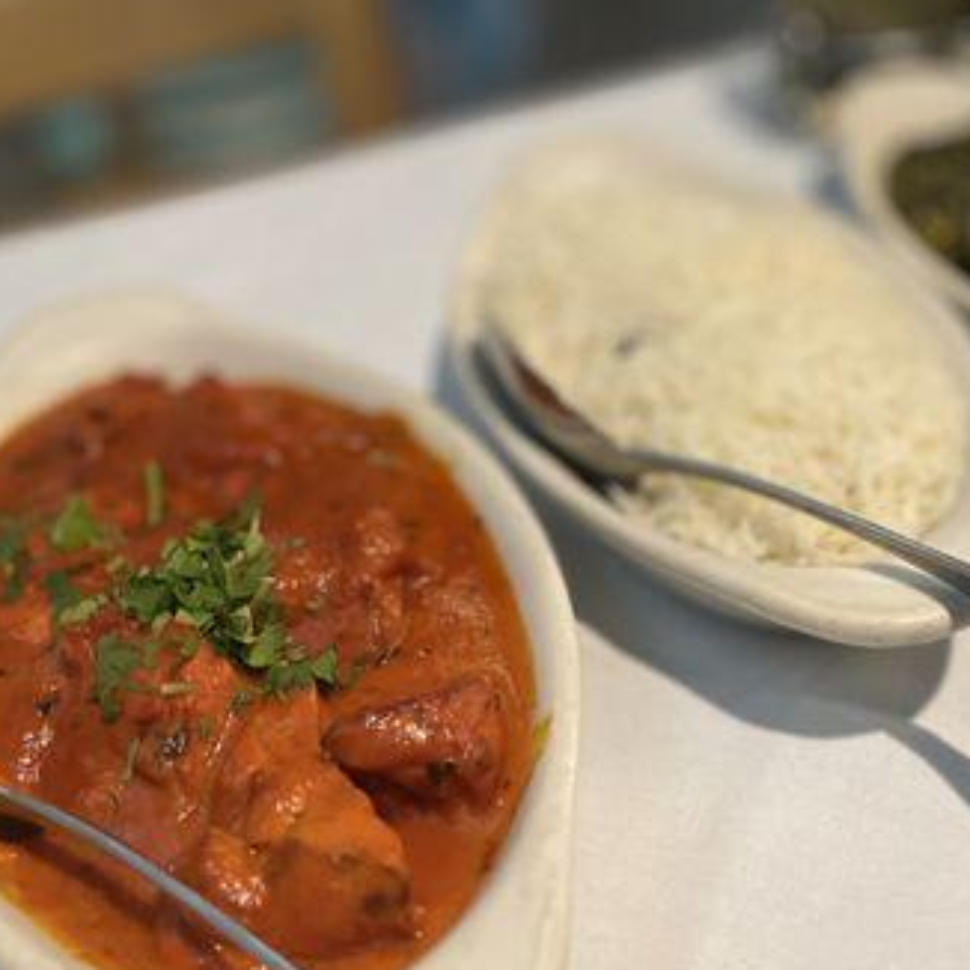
sensor-to-ceramic dish at pixel [754, 581] distance (cm) ... 46.4
the serving spoon in rice at pixel [926, 557] to the chopped cilantro garnish at pixel [227, 599] dist (cm) ... 15.7
